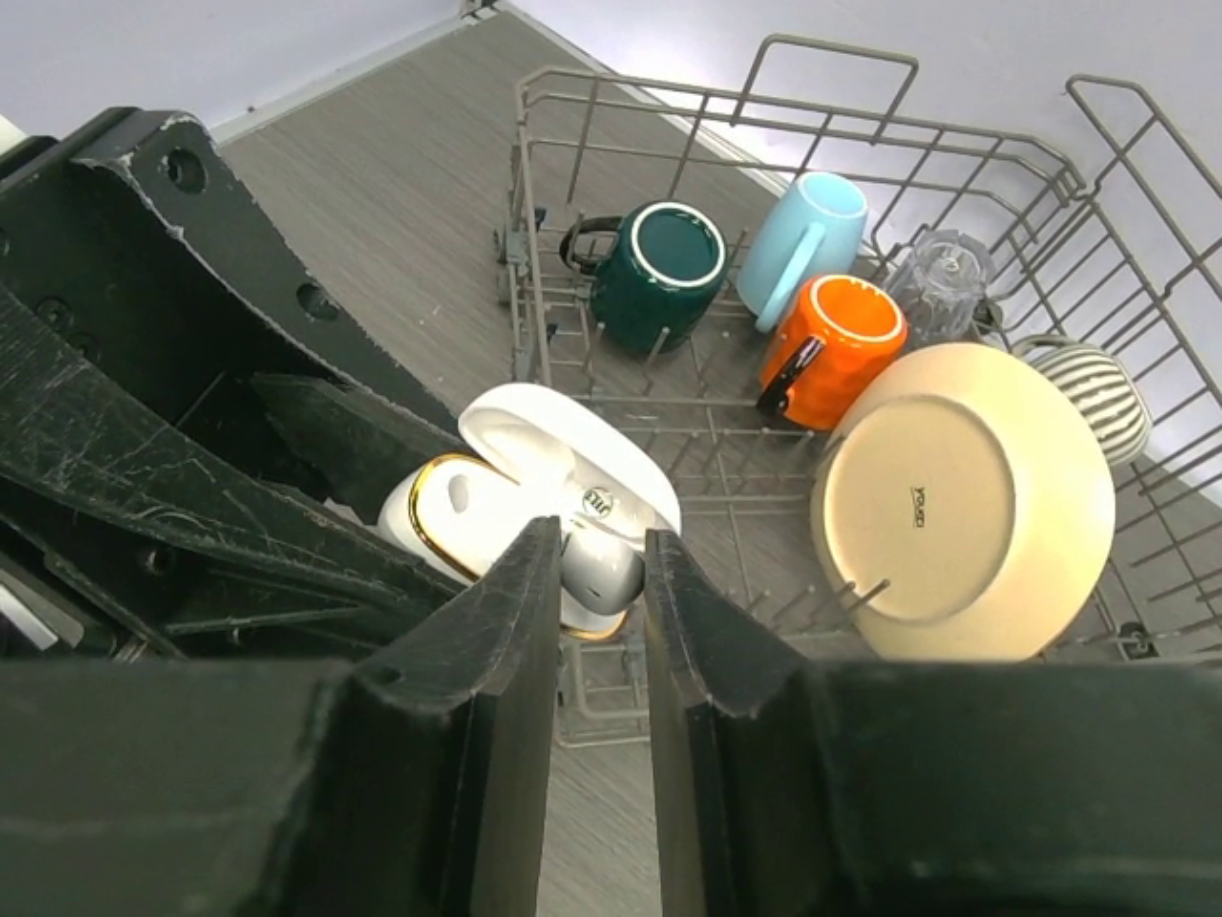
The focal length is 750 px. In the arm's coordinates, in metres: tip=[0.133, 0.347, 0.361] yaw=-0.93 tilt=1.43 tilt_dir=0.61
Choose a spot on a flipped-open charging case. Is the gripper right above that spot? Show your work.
Flipped-open charging case: at (554, 457)
Spot straight below the gripper: (491, 787)
Error right in the picture ≈ -0.010 m, after correcting for the viewing angle (in raw pixels, the point is right of the landing spot)
Error up in the picture ≈ 0.016 m
Picture right, in the arm's axes = (cos(yaw), sin(yaw)) = (cos(-0.93), sin(-0.93)) = (0.598, -0.802)
Picture up, in the arm's axes = (-sin(yaw), cos(yaw)) = (0.802, 0.598)
Move = error right × picture right + error up × picture up = -0.010 × (0.598, -0.802) + 0.016 × (0.802, 0.598) = (0.007, 0.018) m
Target = tip + move = (0.133, 0.347) + (0.007, 0.018) = (0.140, 0.365) m
Length of the move = √(0.007² + 0.018²) = 0.019 m
Lined up (within 0.02 m)? 0.019 < 0.02, so yes
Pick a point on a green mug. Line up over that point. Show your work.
Green mug: at (659, 277)
Spot straight below the gripper: (491, 787)
Error right in the picture ≈ 0.079 m
Error up in the picture ≈ 0.305 m
Picture right, in the arm's axes = (cos(yaw), sin(yaw)) = (cos(-0.93), sin(-0.93)) = (0.598, -0.802)
Picture up, in the arm's axes = (-sin(yaw), cos(yaw)) = (0.802, 0.598)
Move = error right × picture right + error up × picture up = 0.079 × (0.598, -0.802) + 0.305 × (0.802, 0.598) = (0.292, 0.119) m
Target = tip + move = (0.133, 0.347) + (0.292, 0.119) = (0.425, 0.466) m
Length of the move = √(0.292² + 0.119²) = 0.315 m
Lined up already (within 0.02 m)? 0.315 ≥ 0.02, so no
